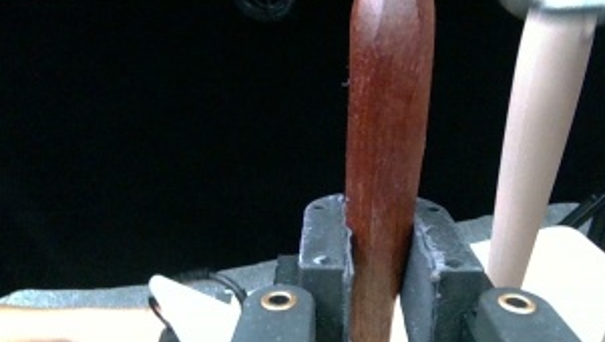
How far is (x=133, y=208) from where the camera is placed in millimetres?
1258

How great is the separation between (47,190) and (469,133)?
119.0 cm

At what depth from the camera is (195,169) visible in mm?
1220

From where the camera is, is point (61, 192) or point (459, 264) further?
point (61, 192)

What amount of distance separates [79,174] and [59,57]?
307mm

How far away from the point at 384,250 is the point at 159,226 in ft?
4.238

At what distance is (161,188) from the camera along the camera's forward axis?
1234 mm

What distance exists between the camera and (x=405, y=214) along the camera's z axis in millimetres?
85

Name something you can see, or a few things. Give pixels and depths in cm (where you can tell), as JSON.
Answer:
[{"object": "pale handle", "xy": [539, 139]}, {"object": "reddish handle", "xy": [386, 109], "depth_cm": 7.9}]

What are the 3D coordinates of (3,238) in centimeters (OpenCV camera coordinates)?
(-83.9, 19.1, 126.2)

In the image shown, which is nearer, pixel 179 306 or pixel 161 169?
pixel 179 306

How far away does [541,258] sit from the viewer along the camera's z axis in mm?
567

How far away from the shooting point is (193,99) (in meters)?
1.121

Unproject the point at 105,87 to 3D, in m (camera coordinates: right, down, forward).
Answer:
(-0.467, -0.197, 1.082)

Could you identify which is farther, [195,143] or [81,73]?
[195,143]

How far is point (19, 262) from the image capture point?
130.9cm

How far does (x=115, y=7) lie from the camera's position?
99.6 centimetres
